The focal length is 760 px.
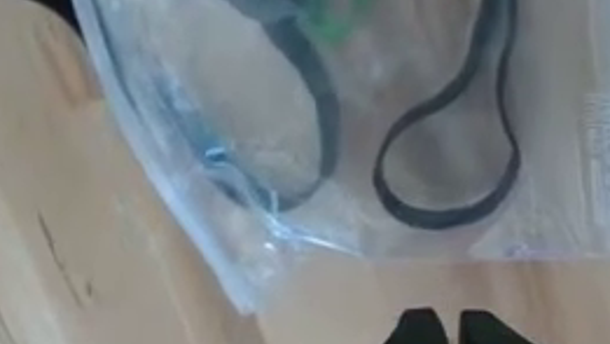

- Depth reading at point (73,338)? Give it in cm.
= 31.2
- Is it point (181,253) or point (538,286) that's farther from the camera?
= point (181,253)
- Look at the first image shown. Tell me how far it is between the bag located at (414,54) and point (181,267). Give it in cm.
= 11.8
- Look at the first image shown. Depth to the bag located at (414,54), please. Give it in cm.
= 22.9
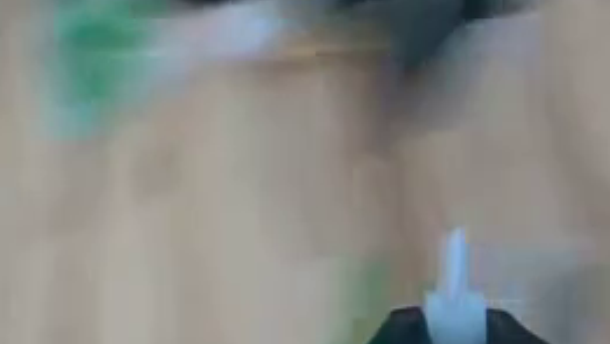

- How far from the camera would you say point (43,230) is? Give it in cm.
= 43.8
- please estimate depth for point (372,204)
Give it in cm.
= 39.6
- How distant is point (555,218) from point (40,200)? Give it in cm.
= 28.6
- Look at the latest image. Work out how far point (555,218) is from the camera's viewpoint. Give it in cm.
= 36.6
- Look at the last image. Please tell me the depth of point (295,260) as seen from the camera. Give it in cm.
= 38.9
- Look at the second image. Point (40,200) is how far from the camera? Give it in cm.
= 45.0
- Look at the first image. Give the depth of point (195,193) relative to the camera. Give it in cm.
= 27.1
